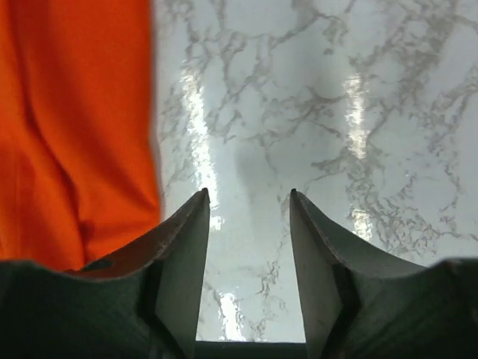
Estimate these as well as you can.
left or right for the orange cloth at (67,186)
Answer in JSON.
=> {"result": "left"}
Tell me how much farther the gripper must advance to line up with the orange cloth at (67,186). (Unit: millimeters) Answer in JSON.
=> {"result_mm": 24}
